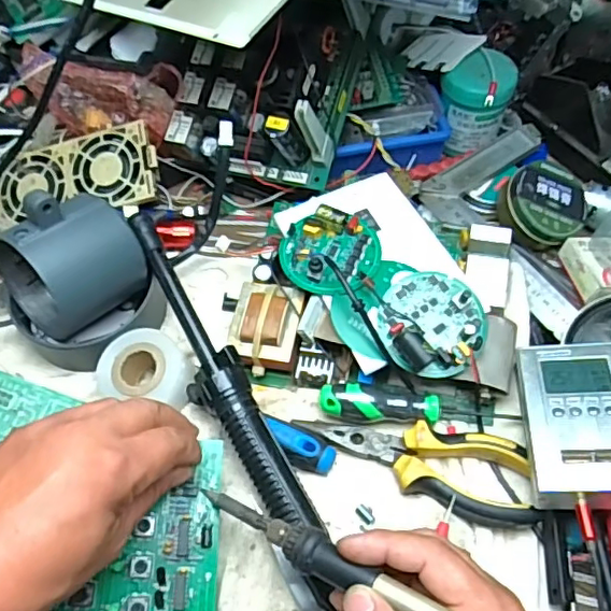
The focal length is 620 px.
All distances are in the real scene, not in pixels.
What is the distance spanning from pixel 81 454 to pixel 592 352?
12.23 inches

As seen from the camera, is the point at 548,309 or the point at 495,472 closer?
the point at 495,472

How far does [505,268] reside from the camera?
17.78 inches

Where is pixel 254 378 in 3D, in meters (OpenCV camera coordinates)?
(-0.036, 0.052, 0.442)

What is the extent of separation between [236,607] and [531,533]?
185mm

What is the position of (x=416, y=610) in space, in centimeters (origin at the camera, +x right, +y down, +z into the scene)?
(5.2, 14.3, 29.2)

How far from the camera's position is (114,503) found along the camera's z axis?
28.5cm

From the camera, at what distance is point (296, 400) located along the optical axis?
43.4 centimetres

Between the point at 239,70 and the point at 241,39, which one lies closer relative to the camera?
the point at 241,39

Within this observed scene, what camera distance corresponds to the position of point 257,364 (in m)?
0.438

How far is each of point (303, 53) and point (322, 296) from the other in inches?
7.19

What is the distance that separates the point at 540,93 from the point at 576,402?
0.316 meters

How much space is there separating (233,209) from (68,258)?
0.174 m

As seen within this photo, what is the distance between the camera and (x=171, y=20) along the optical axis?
0.413 m

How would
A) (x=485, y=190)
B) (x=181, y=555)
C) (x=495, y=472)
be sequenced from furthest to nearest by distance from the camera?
(x=485, y=190), (x=495, y=472), (x=181, y=555)

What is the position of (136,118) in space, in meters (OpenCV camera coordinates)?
(-0.134, -0.147, 0.491)

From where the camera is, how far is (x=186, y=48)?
0.489 m

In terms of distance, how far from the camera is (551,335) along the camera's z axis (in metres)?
0.454

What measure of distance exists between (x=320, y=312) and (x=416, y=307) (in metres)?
0.066

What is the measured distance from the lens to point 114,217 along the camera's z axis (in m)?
0.423

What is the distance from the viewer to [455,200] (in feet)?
1.669

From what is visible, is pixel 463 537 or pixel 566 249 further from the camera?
pixel 566 249

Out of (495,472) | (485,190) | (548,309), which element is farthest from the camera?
(485,190)
